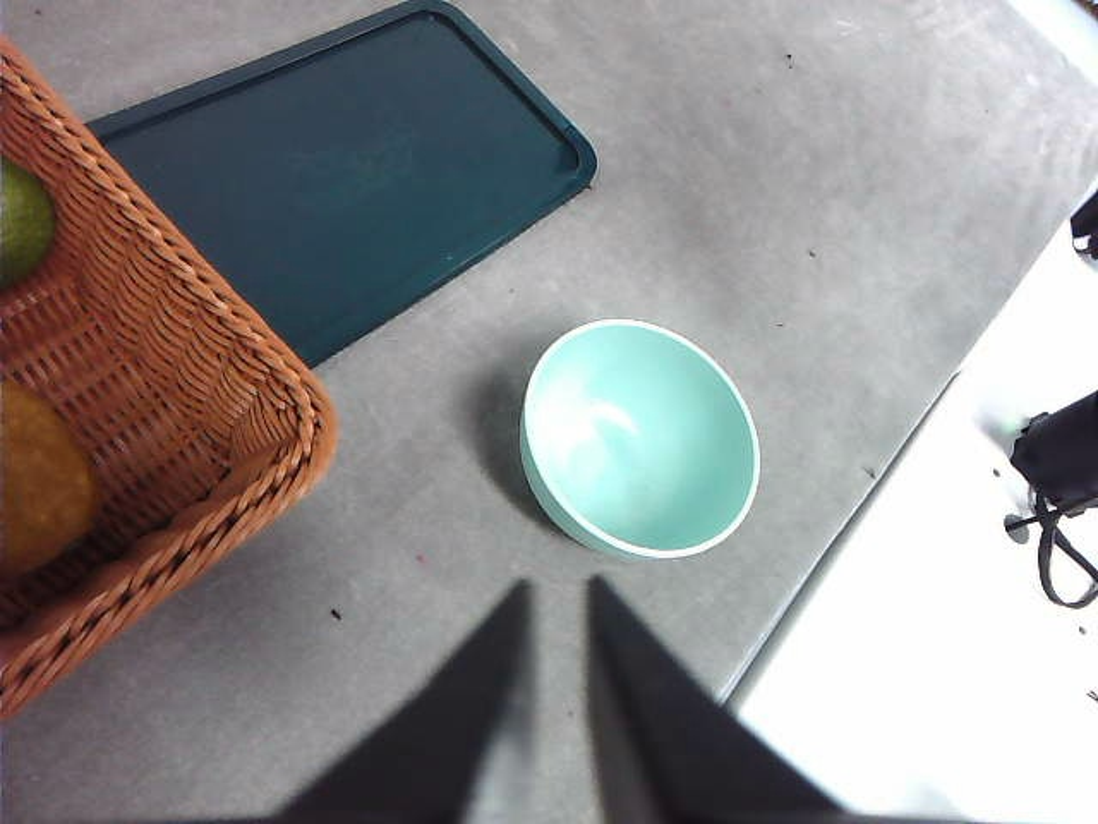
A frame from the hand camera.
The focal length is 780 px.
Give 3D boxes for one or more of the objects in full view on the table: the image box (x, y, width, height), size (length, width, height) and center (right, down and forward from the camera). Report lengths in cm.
1. mint green bowl: [520, 319, 240, 239]; [12.0, 12.0, 4.5]; [3.9, 1.7, 39.4] cm

